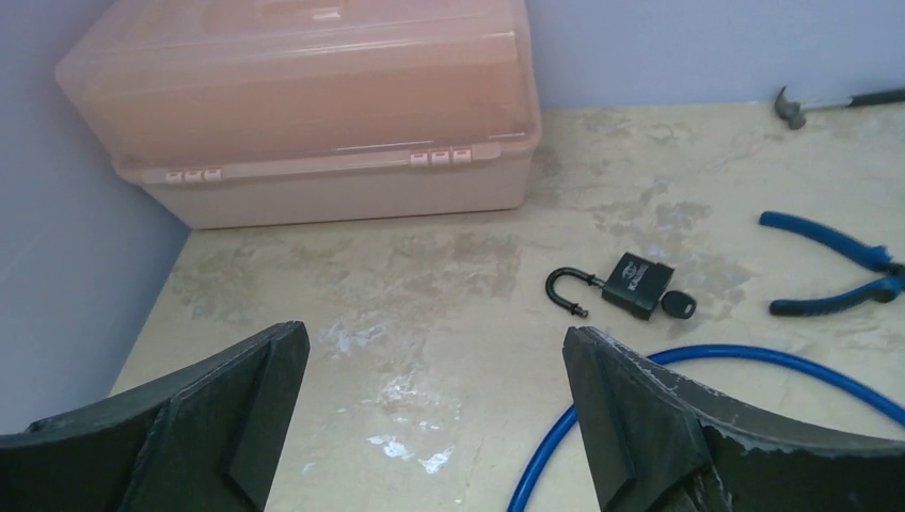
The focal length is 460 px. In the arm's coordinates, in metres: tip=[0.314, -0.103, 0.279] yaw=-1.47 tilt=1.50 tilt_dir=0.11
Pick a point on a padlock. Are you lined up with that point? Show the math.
Padlock: pixel (637, 286)
Where the gripper would land if it went straight down: (484, 498)
Gap right in the picture: about 0.149 m
Gap up in the picture: about 0.167 m
Picture right, in the arm's axes = (cos(yaw), sin(yaw)) = (cos(-1.47), sin(-1.47)) = (0.101, -0.995)
Picture up, in the arm's axes = (-sin(yaw), cos(yaw)) = (0.995, 0.101)
Move = gap right * picture right + gap up * picture up = 0.149 * (0.101, -0.995) + 0.167 * (0.995, 0.101) = (0.181, -0.131) m
Target = tip + move = (0.314, -0.103) + (0.181, -0.131) = (0.495, -0.234) m
Distance to move = sqrt(0.181^2 + (-0.131)^2) = 0.223 m
Lined up (within 0.02 m)? 0.223 >= 0.02, so no
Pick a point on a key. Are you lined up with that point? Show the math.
Key: pixel (679, 306)
Where the gripper would land if it went straight down: (484, 498)
Gap right in the picture: about 0.183 m
Gap up in the picture: about 0.149 m
Picture right, in the arm's axes = (cos(yaw), sin(yaw)) = (cos(-1.47), sin(-1.47)) = (0.101, -0.995)
Picture up, in the arm's axes = (-sin(yaw), cos(yaw)) = (0.995, 0.101)
Move = gap right * picture right + gap up * picture up = 0.183 * (0.101, -0.995) + 0.149 * (0.995, 0.101) = (0.167, -0.167) m
Target = tip + move = (0.314, -0.103) + (0.167, -0.167) = (0.481, -0.270) m
Distance to move = sqrt(0.167^2 + (-0.167)^2) = 0.236 m
Lined up (within 0.02 m)? 0.236 >= 0.02, so no
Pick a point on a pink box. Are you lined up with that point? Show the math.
Pink box: pixel (310, 107)
Where the gripper would land if it went straight down: (484, 498)
Gap right in the picture: about -0.132 m
Gap up in the picture: about 0.275 m
Picture right, in the arm's axes = (cos(yaw), sin(yaw)) = (cos(-1.47), sin(-1.47)) = (0.101, -0.995)
Picture up, in the arm's axes = (-sin(yaw), cos(yaw)) = (0.995, 0.101)
Move = gap right * picture right + gap up * picture up = -0.132 * (0.101, -0.995) + 0.275 * (0.995, 0.101) = (0.260, 0.159) m
Target = tip + move = (0.314, -0.103) + (0.260, 0.159) = (0.574, 0.056) m
Distance to move = sqrt(0.260^2 + 0.159^2) = 0.305 m
Lined up (within 0.02 m)? 0.305 >= 0.02, so no
